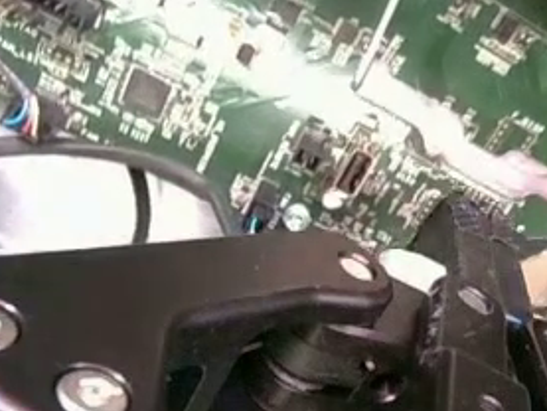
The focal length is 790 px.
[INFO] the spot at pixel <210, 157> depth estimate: 9.0in
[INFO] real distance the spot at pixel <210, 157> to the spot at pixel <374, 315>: 4.9in
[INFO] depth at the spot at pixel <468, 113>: 8.3in
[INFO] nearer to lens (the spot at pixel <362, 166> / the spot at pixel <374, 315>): the spot at pixel <374, 315>
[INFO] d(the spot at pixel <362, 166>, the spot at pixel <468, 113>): 1.3in
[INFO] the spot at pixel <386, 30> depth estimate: 8.0in
